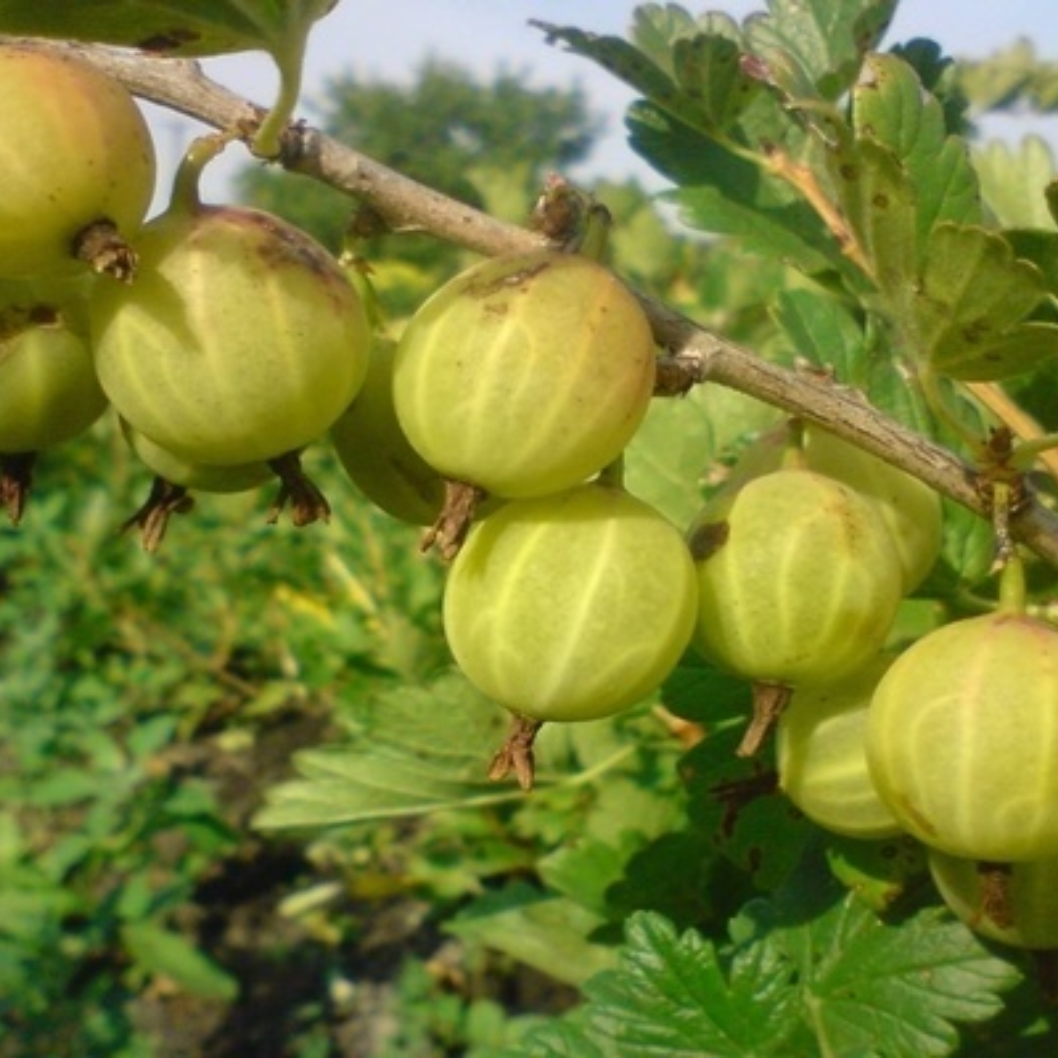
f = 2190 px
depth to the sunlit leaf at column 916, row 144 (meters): 0.17
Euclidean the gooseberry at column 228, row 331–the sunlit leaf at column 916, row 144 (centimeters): 6
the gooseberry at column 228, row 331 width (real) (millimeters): 18
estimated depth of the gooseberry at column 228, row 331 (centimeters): 15
